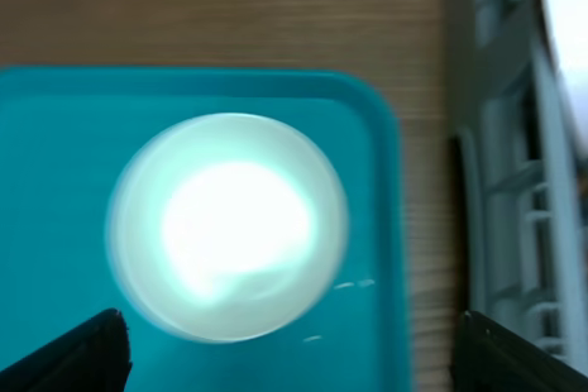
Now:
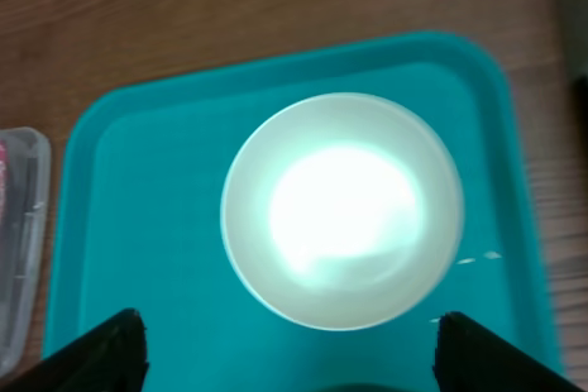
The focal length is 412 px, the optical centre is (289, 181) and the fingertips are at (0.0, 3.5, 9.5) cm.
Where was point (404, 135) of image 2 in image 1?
[304, 162]
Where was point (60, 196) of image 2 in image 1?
out of view
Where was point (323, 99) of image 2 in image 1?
[232, 116]
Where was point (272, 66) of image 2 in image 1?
[186, 76]
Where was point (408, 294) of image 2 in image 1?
[288, 310]
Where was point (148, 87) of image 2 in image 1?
[49, 73]
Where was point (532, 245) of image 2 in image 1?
[400, 277]
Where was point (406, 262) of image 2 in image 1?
[292, 280]
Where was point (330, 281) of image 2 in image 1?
[218, 293]
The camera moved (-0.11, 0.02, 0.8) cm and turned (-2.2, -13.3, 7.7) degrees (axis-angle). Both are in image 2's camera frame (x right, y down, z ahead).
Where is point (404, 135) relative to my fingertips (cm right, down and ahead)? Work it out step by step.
In image 1: (304, 162)
Lens distortion: small
Corrected for the turn = (304, 162) rotated by (2.2, 13.3, -7.7) degrees = (398, 137)
Shift in x = 398 - 404 = -6 px, too small to triangulate
Estimated depth ~ 22.2 cm
Right of the camera = (x - centre x) * depth / focal length = (404 - 289) * 22.2 / 412 = 6.2 cm
Down from the camera = (y - centre y) * depth / focal length = (135 - 181) * 22.2 / 412 = -2.5 cm
Offset = (right, down, depth) - fingertips = (6.2, -2.5, 22.2) - (0.0, 3.5, 9.5) = (6.2, -6.0, 12.7) cm
If I closed now, would that point be between the fingertips? no
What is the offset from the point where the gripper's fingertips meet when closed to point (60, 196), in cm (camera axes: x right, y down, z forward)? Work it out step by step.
In image 1: out of view, so can't triangulate
Estimated depth ~ 30.1 cm
Right of the camera ~ -16.9 cm
Down from the camera ~ 1.1 cm
Offset = (right, down, depth) - fingertips = (-16.9, 1.1, 30.1) - (0.0, 3.5, 9.5) = (-16.9, -2.4, 20.6) cm
If I closed now, would that point be between the fingertips? no
